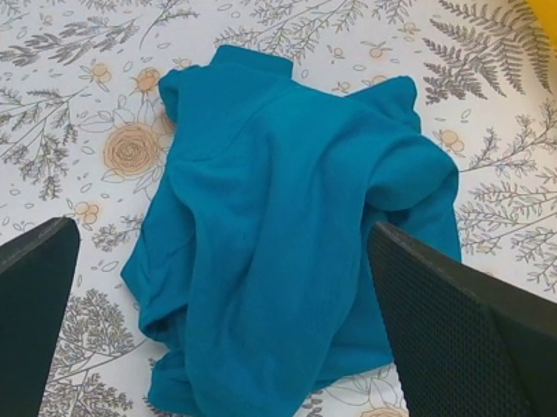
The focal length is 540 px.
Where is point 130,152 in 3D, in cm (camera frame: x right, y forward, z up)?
(-10.1, 35.8, 3.8)

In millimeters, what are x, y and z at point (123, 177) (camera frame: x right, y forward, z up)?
(-104, 353, 21)

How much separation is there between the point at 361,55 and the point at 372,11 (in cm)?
4.0

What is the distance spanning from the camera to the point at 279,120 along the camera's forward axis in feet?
0.901

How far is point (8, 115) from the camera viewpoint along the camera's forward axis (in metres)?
0.366

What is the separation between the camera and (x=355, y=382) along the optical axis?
0.316 meters

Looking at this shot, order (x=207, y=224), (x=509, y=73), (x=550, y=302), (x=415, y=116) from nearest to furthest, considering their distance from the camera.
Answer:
(x=550, y=302)
(x=207, y=224)
(x=415, y=116)
(x=509, y=73)

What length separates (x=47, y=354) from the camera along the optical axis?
12.6cm

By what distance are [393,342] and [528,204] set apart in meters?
0.254

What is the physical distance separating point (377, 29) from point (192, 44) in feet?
0.444

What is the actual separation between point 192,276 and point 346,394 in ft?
0.374

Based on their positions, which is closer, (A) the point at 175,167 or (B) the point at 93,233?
(A) the point at 175,167

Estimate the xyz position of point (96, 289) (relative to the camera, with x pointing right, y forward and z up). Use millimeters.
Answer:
(-114, 329, -50)

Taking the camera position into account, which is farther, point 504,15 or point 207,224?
point 504,15

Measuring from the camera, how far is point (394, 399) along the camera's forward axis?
314 mm

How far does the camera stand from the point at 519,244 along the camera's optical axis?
1.123 ft

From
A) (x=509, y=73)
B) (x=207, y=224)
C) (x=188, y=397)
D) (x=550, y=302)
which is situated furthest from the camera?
(x=509, y=73)

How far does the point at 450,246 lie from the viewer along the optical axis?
1.028 feet

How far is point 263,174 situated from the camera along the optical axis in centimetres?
27.4

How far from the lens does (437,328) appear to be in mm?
107

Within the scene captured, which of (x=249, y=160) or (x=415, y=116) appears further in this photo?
(x=415, y=116)

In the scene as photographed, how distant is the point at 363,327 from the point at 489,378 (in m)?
0.201

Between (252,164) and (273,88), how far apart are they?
55 millimetres
